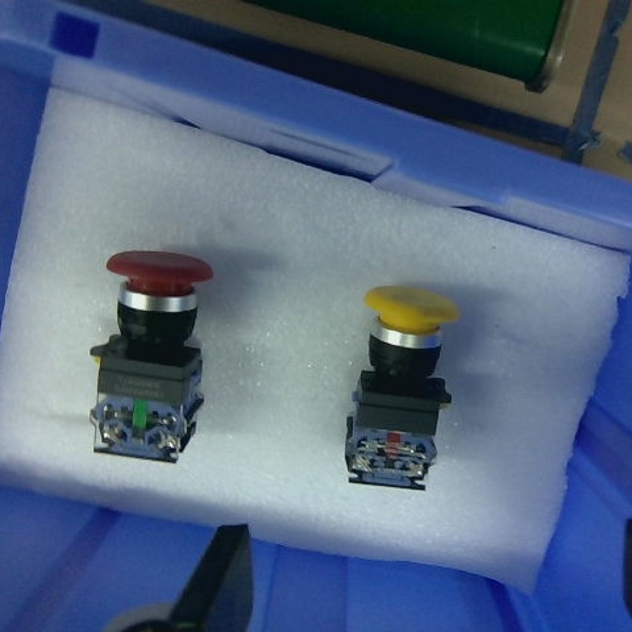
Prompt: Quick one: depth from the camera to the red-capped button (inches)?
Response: Roughly 8.9in.

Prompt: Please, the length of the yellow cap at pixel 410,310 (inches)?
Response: That's around 1.4in.

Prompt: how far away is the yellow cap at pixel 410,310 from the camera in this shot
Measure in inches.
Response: 9.4in from the camera.

